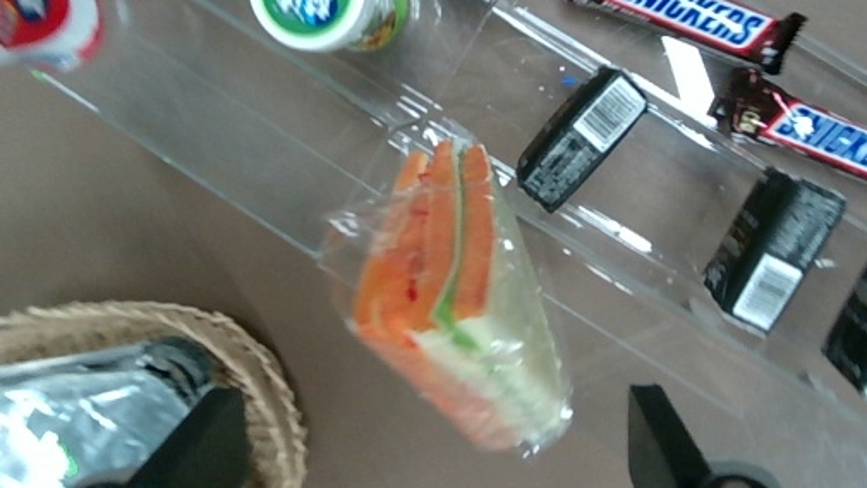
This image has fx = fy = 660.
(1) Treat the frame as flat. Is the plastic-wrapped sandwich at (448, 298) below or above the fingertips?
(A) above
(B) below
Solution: A
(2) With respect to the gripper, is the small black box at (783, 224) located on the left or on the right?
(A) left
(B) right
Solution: B
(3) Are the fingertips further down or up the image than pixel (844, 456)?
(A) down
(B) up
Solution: B
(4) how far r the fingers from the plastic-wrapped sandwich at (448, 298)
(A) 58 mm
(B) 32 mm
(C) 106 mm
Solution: A
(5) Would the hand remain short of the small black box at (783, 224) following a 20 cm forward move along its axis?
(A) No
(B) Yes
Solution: A
